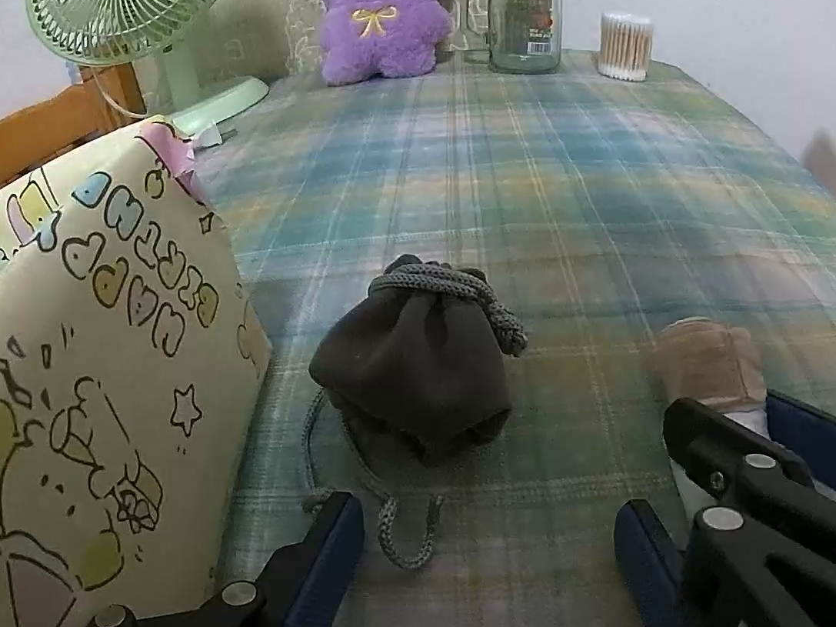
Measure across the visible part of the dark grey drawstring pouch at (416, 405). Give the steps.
Actual size ≈ 5.3 cm
Edges: (317, 350), (484, 443)
Size in the image = √((484 − 317)² + (443 − 350)²) = 191 px
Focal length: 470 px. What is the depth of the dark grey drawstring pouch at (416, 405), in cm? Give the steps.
Distance from the camera = focal length × actual size / size in the image = 470 × 5.3 / 191 = 13.0 cm
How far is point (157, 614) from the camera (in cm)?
7.6
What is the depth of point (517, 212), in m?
0.222
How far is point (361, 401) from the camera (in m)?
0.121
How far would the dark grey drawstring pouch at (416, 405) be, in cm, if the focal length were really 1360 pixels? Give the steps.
Distance from the camera = focal length × actual size / size in the image = 1360 × 5.3 / 191 = 37.7 cm
